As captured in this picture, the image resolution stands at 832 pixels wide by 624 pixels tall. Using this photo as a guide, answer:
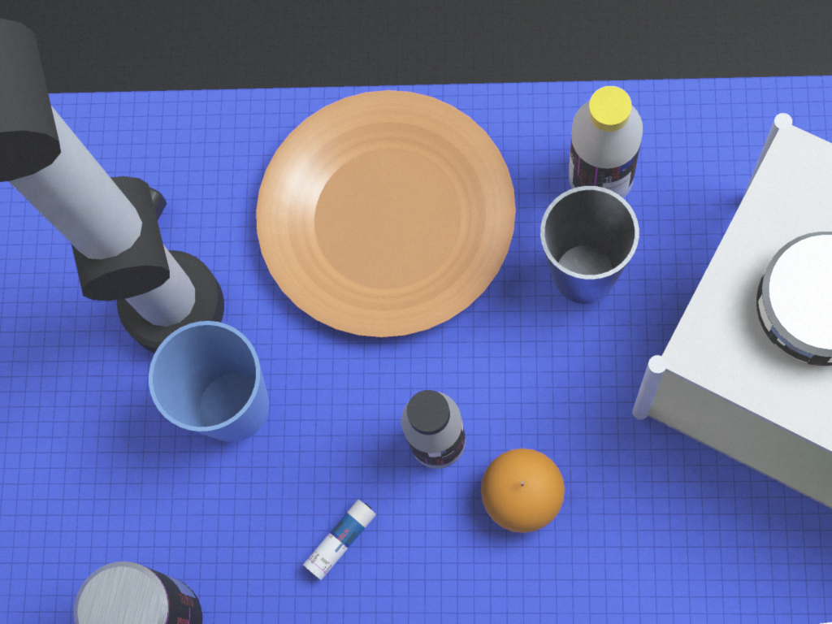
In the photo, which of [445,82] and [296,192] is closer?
[296,192]

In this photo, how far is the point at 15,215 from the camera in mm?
1238

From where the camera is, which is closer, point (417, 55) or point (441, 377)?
point (441, 377)

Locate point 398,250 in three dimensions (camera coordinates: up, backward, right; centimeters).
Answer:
(4.9, -120.1, -1.4)

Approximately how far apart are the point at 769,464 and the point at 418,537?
0.894 feet

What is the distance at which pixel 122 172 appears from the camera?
1.241 metres

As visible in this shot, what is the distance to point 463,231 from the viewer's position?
119.9cm

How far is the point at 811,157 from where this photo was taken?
3.384 ft

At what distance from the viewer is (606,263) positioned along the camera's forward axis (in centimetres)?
118.5

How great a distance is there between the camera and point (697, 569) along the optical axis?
3.680 ft

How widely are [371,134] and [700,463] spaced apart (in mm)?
374

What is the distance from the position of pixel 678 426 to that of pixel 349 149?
1.138 ft

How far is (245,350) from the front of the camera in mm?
1104

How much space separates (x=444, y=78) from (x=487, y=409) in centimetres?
89.2

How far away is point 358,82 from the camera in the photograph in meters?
1.978

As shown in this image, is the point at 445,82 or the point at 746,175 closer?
the point at 746,175

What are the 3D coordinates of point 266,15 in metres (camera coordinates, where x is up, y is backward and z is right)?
(0.399, -2.013, -0.202)
